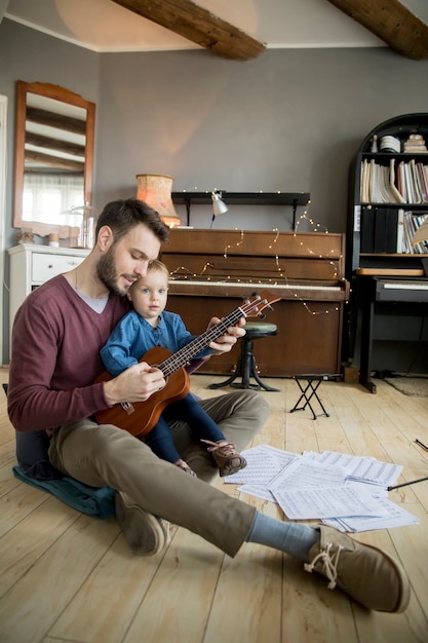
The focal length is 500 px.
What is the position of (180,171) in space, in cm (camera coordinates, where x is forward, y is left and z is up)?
(423, 28, 126)

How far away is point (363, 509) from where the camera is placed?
148cm

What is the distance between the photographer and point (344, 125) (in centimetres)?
410

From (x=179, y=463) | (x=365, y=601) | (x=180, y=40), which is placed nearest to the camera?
(x=365, y=601)

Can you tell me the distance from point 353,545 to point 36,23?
4297 mm

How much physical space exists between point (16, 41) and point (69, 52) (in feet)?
1.34

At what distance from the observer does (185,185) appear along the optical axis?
4215 mm

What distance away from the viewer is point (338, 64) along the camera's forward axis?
160 inches

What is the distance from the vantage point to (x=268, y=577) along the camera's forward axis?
3.72 feet

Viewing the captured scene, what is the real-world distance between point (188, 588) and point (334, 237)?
10.1 feet

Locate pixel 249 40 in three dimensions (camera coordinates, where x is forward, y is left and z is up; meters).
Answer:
(3.95, -0.28, 2.20)

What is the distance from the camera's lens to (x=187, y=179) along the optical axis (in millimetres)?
4219

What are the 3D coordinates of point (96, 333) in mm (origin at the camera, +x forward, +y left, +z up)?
(1609, 374, -38)

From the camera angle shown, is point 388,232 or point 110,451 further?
point 388,232

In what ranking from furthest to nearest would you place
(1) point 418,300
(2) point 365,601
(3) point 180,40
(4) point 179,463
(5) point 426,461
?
(3) point 180,40 → (1) point 418,300 → (5) point 426,461 → (4) point 179,463 → (2) point 365,601

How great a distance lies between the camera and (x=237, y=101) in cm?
418

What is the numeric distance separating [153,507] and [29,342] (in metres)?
0.60

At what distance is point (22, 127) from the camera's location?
12.8ft

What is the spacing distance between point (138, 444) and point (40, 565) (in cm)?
35

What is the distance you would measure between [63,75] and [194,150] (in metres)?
1.20

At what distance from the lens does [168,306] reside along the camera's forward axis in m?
3.81

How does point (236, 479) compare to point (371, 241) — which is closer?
point (236, 479)

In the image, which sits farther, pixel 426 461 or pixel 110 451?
pixel 426 461
